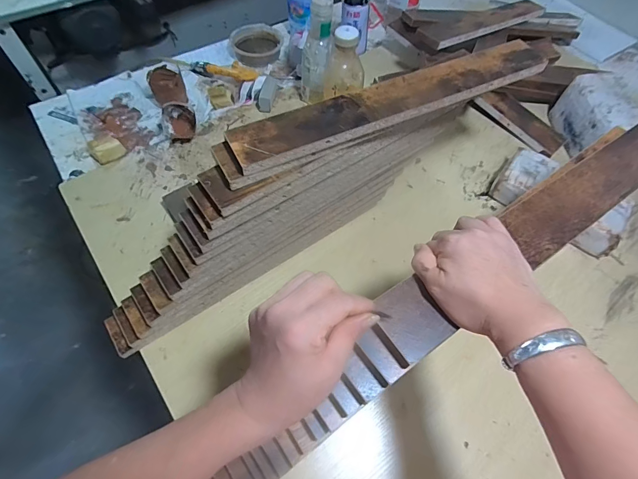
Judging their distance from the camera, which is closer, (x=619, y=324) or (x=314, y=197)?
(x=314, y=197)

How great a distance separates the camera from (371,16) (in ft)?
3.15

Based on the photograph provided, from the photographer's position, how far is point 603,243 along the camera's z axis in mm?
595

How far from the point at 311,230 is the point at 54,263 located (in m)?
1.50

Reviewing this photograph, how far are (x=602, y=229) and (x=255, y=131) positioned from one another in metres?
0.57

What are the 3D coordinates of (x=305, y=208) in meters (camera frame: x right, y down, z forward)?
(-0.018, -0.043, 0.510)

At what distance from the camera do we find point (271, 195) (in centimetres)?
43.7

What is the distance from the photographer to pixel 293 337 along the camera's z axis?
245mm

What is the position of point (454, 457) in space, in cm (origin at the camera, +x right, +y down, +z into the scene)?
(17.5, 28.2, 46.8)

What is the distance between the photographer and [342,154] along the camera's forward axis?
469 mm

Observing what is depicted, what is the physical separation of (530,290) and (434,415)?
281 mm

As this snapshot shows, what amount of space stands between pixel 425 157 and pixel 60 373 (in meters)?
1.47

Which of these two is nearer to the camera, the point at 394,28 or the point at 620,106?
the point at 620,106

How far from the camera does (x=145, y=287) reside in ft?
1.57

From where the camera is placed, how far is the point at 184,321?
529mm

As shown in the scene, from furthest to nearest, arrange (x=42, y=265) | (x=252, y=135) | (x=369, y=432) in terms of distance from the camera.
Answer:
1. (x=42, y=265)
2. (x=369, y=432)
3. (x=252, y=135)

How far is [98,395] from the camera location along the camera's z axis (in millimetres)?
1320

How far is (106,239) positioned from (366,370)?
0.49 meters

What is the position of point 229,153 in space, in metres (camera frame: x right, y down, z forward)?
(-0.101, -0.097, 0.407)

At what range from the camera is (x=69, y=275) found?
1.47 meters

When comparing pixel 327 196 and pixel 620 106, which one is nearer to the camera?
pixel 327 196

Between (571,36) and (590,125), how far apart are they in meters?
0.40

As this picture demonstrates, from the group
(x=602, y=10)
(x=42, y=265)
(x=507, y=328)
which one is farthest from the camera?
(x=42, y=265)
